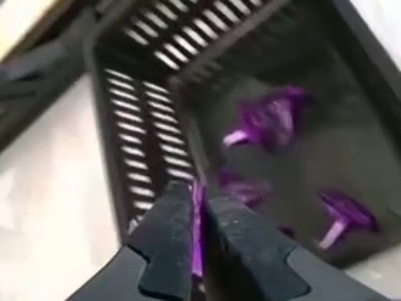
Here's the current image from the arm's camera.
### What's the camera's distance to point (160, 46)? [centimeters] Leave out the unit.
24.4

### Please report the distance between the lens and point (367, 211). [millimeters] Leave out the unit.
179

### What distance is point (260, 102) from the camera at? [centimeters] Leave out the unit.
22.1

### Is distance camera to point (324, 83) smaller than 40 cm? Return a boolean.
True

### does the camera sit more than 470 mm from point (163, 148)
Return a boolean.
False

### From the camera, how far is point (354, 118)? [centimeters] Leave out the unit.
19.3

